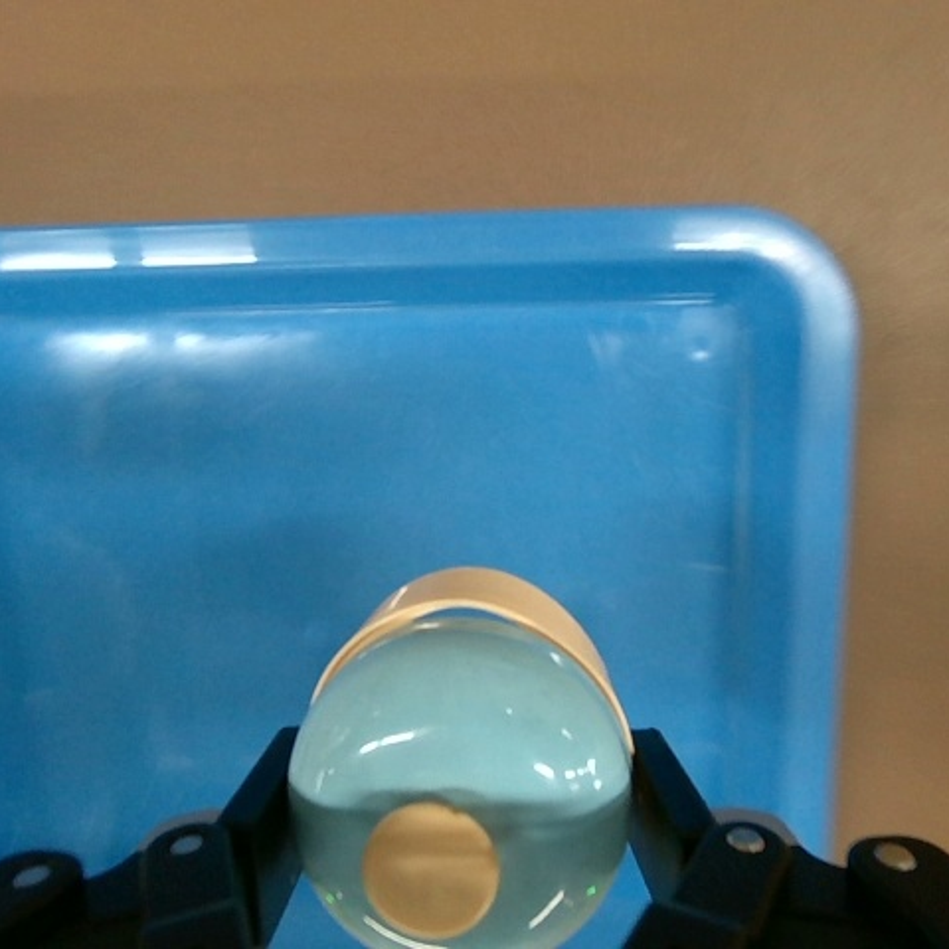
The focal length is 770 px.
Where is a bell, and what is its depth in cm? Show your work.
Pixel: (457, 724)
Endpoints: (291, 758), (631, 758)
Size in pixels = 631 - 291 = 340 px
Real size ≈ 5.6 cm
Depth = focal length × real size / size in pixels = 770 × 5.6 / 340 = 12.7 cm
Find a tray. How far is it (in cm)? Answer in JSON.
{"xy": [785, 396], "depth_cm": 22.3}
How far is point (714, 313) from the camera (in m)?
0.236
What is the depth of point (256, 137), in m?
0.235
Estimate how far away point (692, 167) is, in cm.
23.2
